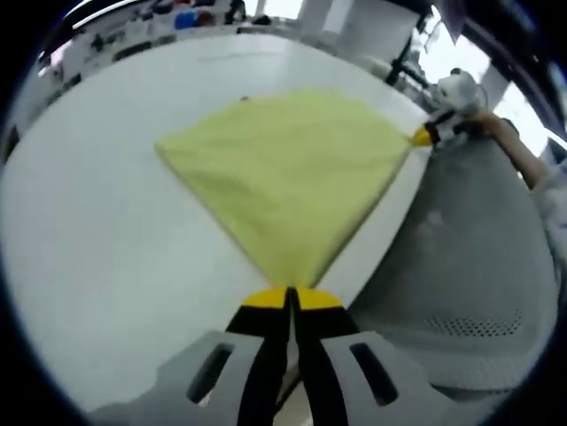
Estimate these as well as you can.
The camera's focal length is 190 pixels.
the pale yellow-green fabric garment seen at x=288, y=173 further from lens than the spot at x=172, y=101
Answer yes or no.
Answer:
no
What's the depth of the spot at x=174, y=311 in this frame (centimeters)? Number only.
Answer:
9.7
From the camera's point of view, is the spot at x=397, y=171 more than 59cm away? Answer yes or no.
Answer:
no
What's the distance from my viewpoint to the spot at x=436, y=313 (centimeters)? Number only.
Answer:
13.8
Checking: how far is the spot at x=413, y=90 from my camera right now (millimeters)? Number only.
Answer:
1573
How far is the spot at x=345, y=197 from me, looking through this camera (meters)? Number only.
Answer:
0.175
